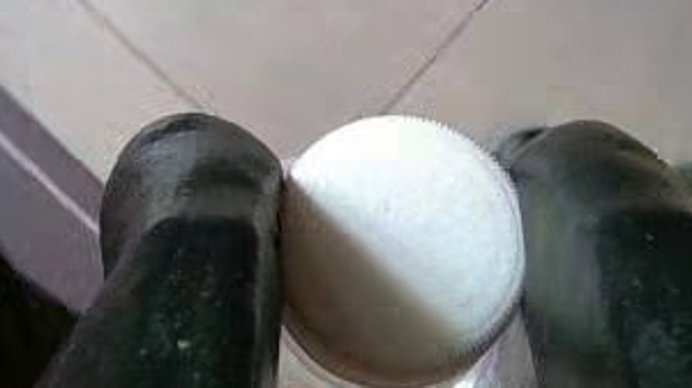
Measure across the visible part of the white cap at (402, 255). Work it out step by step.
Physical span ≈ 2.7 cm
Edges: (402, 116), (402, 386)
Span in the image = 386 − 116 = 270 px
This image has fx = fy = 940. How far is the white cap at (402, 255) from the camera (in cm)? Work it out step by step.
Distance = focal length × physical span / span in the image = 940 × 2.7 / 270 = 9.4 cm
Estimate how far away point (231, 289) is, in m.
0.066
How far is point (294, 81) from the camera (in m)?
0.643
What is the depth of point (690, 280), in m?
0.066
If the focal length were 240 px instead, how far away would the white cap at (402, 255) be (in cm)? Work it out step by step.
Distance = focal length × physical span / span in the image = 240 × 2.7 / 270 = 2.4 cm
